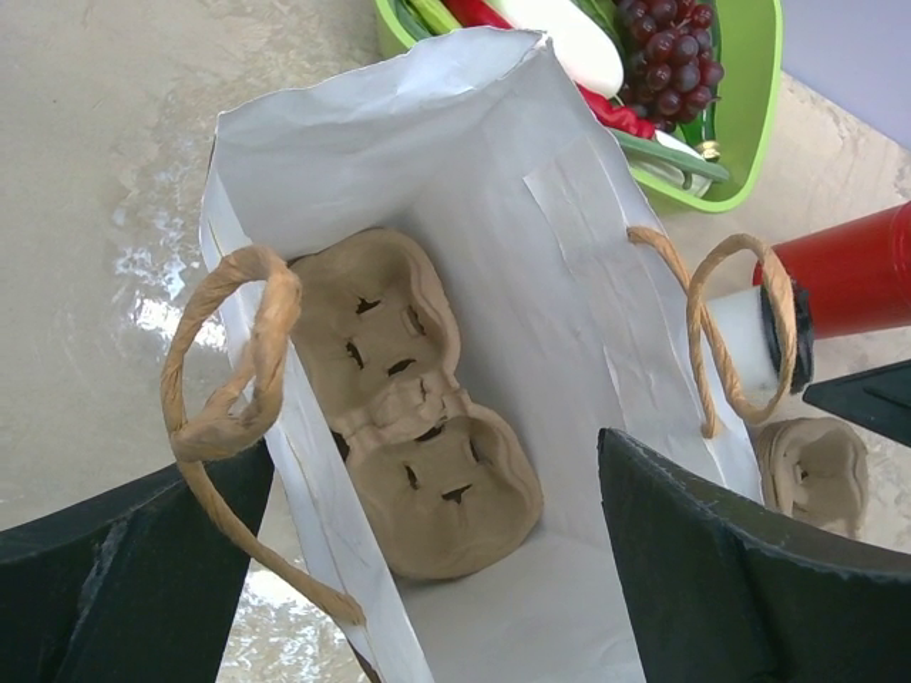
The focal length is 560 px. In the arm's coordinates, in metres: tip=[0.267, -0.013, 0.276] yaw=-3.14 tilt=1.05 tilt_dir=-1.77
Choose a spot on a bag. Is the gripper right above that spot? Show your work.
Bag: pixel (463, 143)
Going straight down, the gripper lands at: (340, 438)
Gap right in the image ≈ 0.030 m
Gap up in the image ≈ 0.124 m
Image right, in the arm's axes = (cos(yaw), sin(yaw)) = (cos(-3.14), sin(-3.14)) = (-1.000, -0.002)
Image up, in the arm's axes = (-sin(yaw), cos(yaw)) = (0.002, -1.000)
Move = gap right × image right + gap up × image up = 0.030 × (-1.000, -0.002) + 0.124 × (0.002, -1.000) = (-0.030, -0.124) m
Target = tip + move = (0.267, -0.013) + (-0.030, -0.124) = (0.237, -0.137) m
Length of the move = √((-0.030)² + (-0.124)²) = 0.128 m
Lined up (within 0.02 m)? 0.128 ≥ 0.02, so no
